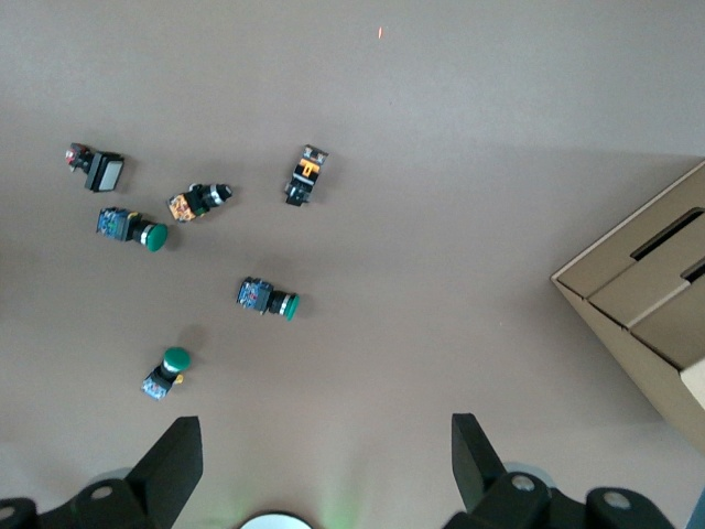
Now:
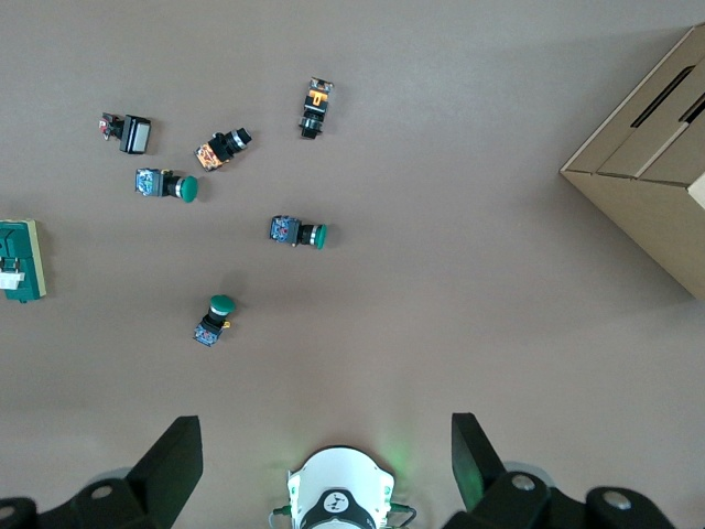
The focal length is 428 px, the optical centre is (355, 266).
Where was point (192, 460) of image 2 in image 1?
on the gripper
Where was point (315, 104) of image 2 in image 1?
[305, 174]
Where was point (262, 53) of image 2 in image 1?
[256, 108]
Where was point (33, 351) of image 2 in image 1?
out of view
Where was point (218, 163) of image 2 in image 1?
[191, 217]
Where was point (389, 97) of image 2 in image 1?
[385, 175]
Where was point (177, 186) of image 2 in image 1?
[144, 234]
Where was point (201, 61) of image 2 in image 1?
[187, 104]
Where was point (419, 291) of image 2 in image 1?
[387, 374]
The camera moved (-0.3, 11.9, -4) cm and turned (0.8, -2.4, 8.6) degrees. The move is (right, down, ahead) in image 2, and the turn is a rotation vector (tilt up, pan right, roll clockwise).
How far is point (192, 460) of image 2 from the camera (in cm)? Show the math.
Match in image 1: it moves with the camera, so can't triangulate
Depth by eye ≈ 14.2 cm
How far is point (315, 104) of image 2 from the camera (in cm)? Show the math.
Match in image 1: (305, 174)
Lens distortion: small
With the camera's turn undone = (305, 174) rotated by (-0.8, 2.4, -8.6) degrees = (311, 188)
Disparity in y = 188 − 104 = 84 px
Pixels from centre = 188 − 266 = -78 px
Depth = (focal length × move down − pixels from centre × move ahead) ÷ disparity = (428 × 11.9 − (-78) × (-4)) ÷ 84 = (5093.2 − 312) ÷ 84 = 4781.2 ÷ 84 = 56.9 cm
